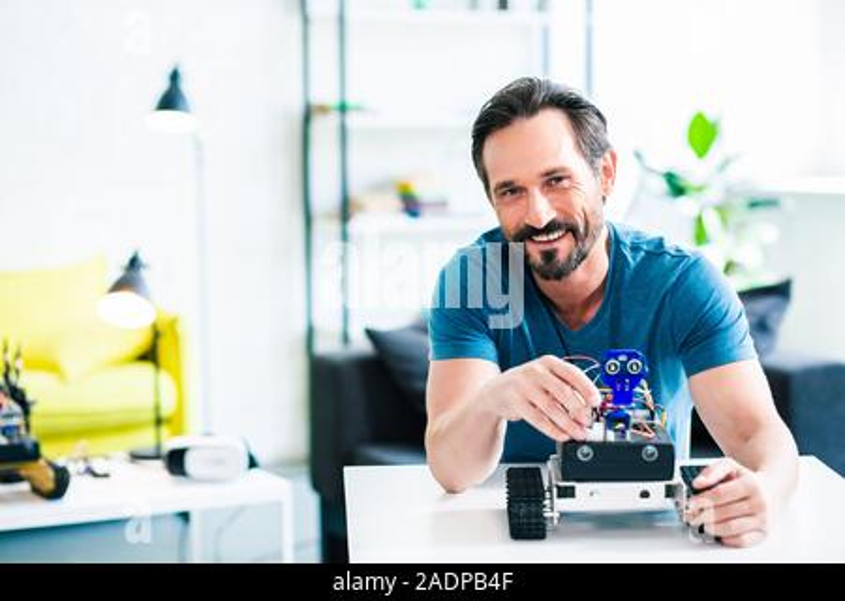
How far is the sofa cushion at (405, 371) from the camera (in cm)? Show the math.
Endpoints: (420, 320), (420, 414)
Physical size ≈ 18.7 cm
Apparent size = 414 − 320 = 94 px
Focal length ≈ 1230 px
Depth = focal length × physical size ÷ apparent size = 1230 × 18.7 ÷ 94 = 244.7 cm
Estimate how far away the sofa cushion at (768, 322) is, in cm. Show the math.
Endpoints: (765, 285), (765, 357)
Physical size ≈ 15.0 cm
Apparent size = 357 − 285 = 72 px
Depth = focal length × physical size ÷ apparent size = 1230 × 15.0 ÷ 72 = 256.2 cm
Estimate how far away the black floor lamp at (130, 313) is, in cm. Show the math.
Endpoints: (118, 276), (159, 457)
Physical size ≈ 33.4 cm
Apparent size = √((159 − 118)² + (457 − 276)²) = 186 px
Depth = focal length × physical size ÷ apparent size = 1230 × 33.4 ÷ 186 = 220.9 cm
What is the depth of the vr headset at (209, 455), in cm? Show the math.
Endpoints: (162, 457), (255, 458)
Physical size ≈ 16.1 cm
Apparent size = √((255 − 162)² + (458 − 457)²) = 93 px
Depth = focal length × physical size ÷ apparent size = 1230 × 16.1 ÷ 93 = 212.9 cm
